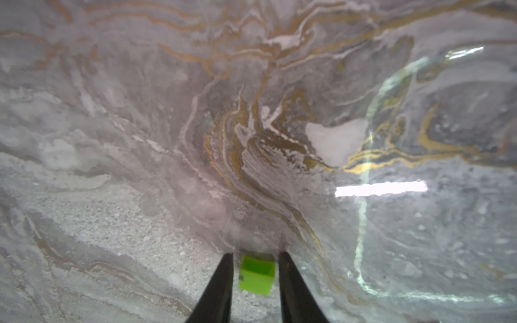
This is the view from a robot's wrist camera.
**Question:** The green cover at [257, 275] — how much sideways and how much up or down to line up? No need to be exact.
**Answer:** Right: 0 millimeters / down: 5 millimeters.

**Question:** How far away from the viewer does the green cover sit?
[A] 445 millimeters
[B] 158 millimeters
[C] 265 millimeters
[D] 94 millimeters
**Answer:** [D]

